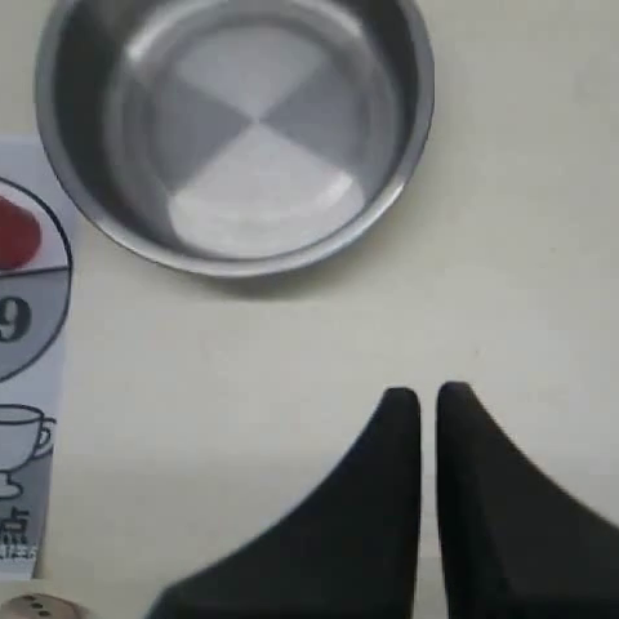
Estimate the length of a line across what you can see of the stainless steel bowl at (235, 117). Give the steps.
Actual span ≈ 17.2 cm
Edge pixels: (41, 139), (426, 139)
Span in pixels = 426 − 41 = 385 px
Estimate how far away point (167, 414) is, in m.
0.31
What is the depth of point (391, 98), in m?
0.33
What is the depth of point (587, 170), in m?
0.34
